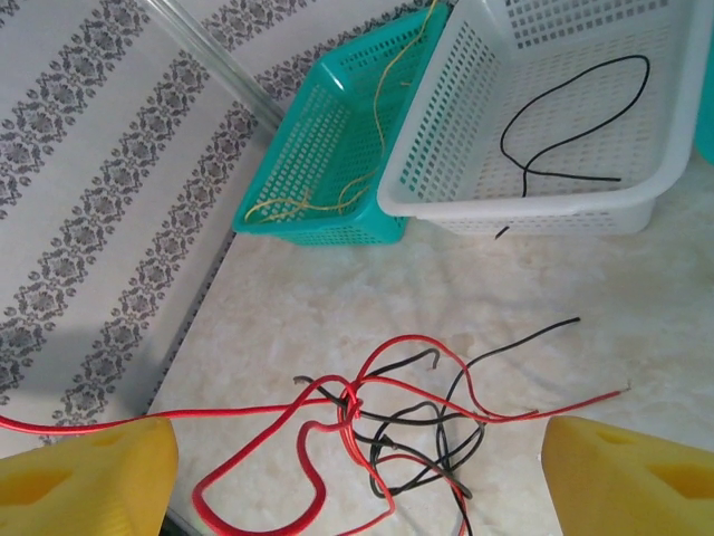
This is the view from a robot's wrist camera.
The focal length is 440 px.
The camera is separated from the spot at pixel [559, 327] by 38.5 cm.
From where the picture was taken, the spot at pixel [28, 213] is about 65.5 cm away.
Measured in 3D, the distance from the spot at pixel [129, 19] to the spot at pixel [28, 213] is 37.6 cm.
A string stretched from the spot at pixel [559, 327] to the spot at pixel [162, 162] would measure 72.5 cm.
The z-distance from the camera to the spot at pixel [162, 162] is 80.3 cm.
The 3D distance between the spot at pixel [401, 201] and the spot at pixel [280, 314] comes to 27.3 cm.
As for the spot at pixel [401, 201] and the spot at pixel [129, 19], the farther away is the spot at pixel [129, 19].
